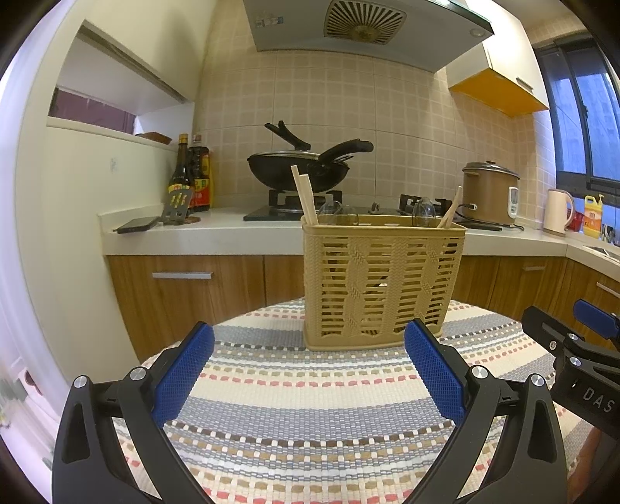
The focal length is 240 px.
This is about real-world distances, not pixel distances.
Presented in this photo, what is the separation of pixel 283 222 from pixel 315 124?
2.139ft

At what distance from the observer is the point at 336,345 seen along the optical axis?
0.262 meters

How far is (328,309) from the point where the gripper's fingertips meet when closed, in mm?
120

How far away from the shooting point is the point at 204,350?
0.313 ft

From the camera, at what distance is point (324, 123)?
896 mm

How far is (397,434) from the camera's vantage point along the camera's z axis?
0.148 m

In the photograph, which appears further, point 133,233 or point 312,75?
point 312,75

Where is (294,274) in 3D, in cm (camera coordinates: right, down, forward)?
(-2.8, 3.3, 45.7)

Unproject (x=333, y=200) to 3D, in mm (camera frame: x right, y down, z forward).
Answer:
(76, -179, 730)

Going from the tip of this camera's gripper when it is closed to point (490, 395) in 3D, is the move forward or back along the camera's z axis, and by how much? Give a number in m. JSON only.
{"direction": "back", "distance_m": 0.082}

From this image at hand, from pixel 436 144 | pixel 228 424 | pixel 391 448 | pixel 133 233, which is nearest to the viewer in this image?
pixel 391 448

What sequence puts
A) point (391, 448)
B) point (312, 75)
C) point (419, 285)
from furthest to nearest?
point (312, 75) > point (419, 285) > point (391, 448)

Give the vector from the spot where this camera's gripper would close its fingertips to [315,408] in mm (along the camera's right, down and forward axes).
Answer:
(6, 100, 52)

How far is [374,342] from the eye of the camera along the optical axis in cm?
26.1

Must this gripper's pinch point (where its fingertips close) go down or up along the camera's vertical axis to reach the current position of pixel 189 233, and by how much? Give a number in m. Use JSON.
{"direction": "up", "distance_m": 0.080}

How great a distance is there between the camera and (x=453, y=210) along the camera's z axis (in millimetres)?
213

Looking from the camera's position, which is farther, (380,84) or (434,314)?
(380,84)

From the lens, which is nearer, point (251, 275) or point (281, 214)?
point (251, 275)

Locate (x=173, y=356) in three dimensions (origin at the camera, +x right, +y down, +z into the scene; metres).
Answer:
(-0.052, 0.038, 0.075)

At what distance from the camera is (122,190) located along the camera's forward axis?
0.459m

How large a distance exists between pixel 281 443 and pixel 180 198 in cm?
51.1

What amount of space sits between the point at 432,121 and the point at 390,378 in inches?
45.62

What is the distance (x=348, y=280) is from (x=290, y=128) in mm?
874

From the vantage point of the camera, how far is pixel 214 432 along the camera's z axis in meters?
0.148

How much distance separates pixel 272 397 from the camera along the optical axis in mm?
194

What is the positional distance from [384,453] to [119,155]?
73.9 centimetres

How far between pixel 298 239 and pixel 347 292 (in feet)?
0.667
